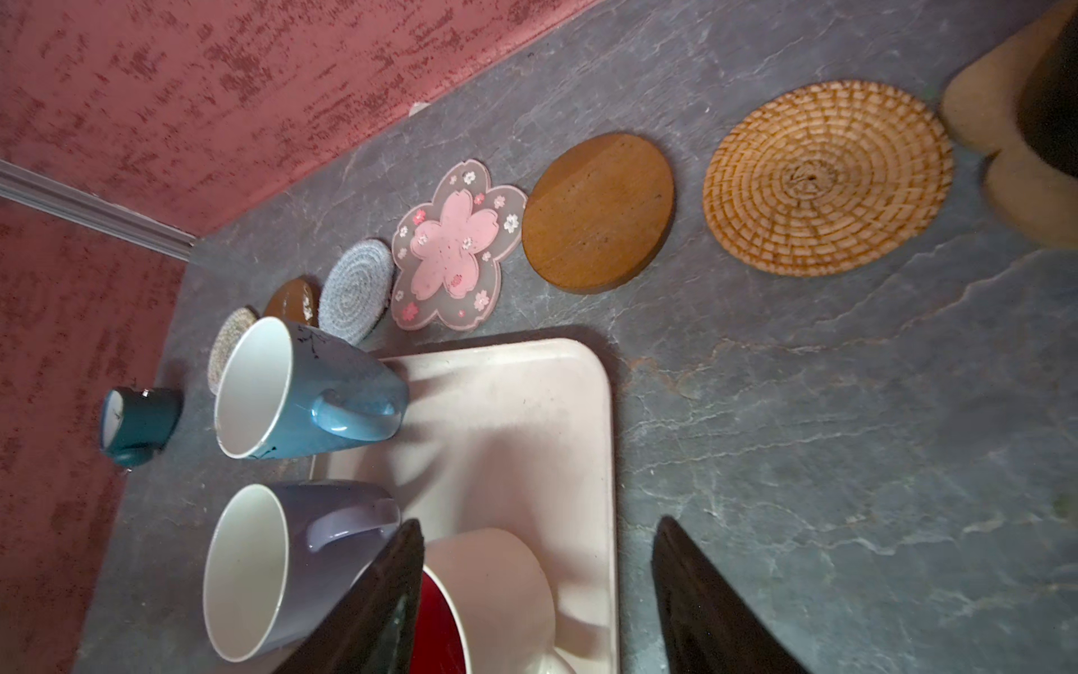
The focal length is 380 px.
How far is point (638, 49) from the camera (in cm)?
28.9
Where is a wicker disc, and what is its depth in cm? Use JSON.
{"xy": [826, 177], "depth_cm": 20.1}
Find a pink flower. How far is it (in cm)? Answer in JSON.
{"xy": [452, 247], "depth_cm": 33.1}
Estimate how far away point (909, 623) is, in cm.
15.1
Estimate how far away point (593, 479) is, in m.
0.223
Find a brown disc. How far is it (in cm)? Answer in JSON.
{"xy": [598, 212], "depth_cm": 25.7}
